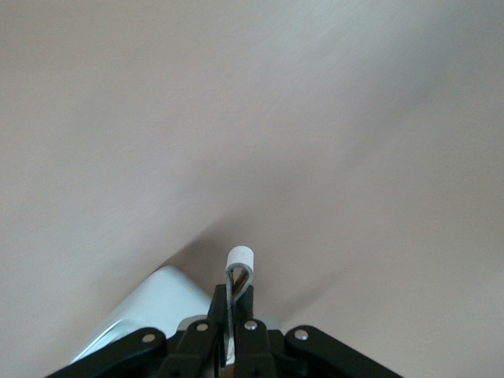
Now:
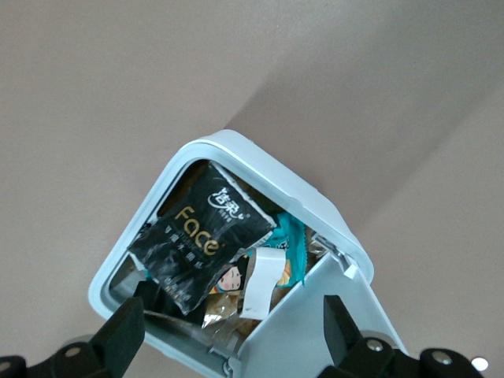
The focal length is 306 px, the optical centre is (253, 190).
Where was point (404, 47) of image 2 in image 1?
[297, 233]
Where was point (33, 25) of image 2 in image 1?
[29, 171]
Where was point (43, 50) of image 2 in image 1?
[33, 188]
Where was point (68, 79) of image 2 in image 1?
[50, 209]
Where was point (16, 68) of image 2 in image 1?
[11, 195]
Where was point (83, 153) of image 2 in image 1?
[53, 260]
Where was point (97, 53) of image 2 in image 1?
[74, 197]
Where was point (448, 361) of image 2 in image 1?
on the gripper
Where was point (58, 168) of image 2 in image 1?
[32, 267]
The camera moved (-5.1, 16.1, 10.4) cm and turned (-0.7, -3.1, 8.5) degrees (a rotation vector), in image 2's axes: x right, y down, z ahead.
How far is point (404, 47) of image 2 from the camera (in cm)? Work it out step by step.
Same point in image 1: (297, 233)
Lens distortion: small
Corrected for the turn = (297, 233) rotated by (0.7, 3.1, -8.5) degrees = (320, 221)
Shift in y = 221 - 47 = 174 px
Pixels from centre = 221 - 190 = 31 px
Depth = (focal length * move down - pixels from centre * move ahead) / shift = (306 * 16.1 - 31 * 10.4) / 174 = (4926.6 - 322.4) / 174 = 4604.2 / 174 = 26.5 cm
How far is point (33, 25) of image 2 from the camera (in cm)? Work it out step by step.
Same point in image 1: (29, 171)
Lens distortion: small
Corrected for the turn = (29, 171) rotated by (0.7, 3.1, -8.5) degrees = (53, 199)
Shift in y = 199 - 25 = 174 px
Pixels from centre = 199 - 190 = 9 px
Depth = (focal length * move down - pixels from centre * move ahead) / shift = (306 * 16.1 - 9 * 10.4) / 174 = (4926.6 - 93.6) / 174 = 4833 / 174 = 27.8 cm
